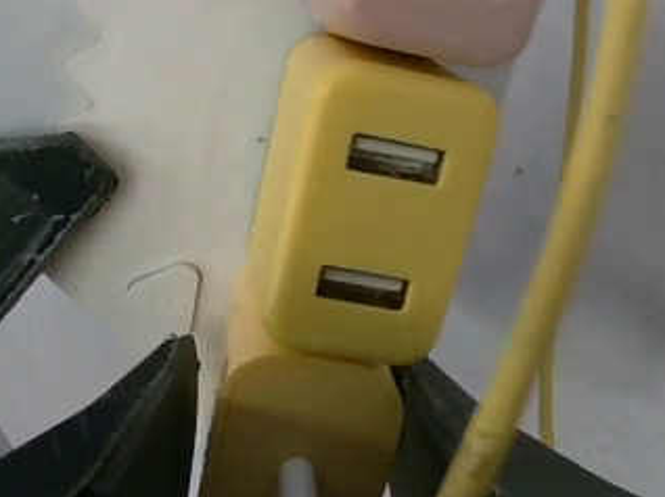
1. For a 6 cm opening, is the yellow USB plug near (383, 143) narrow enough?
Yep
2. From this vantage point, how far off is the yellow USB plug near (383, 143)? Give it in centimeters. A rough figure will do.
About 11 cm
